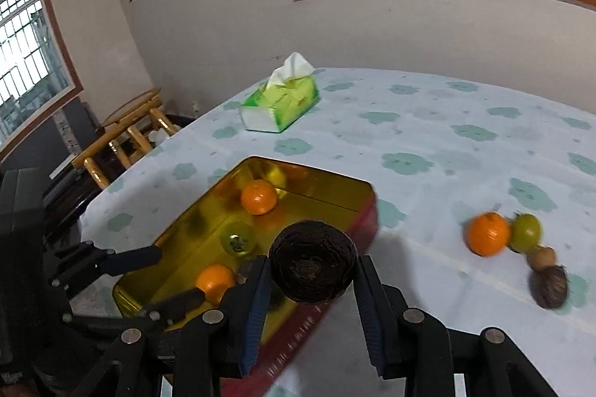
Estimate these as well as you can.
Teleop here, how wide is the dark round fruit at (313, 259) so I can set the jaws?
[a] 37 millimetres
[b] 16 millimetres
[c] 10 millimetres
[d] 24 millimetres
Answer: [a]
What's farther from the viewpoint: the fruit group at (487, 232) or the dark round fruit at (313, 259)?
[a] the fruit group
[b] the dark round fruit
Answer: [a]
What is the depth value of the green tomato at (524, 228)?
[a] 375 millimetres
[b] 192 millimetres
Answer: [b]
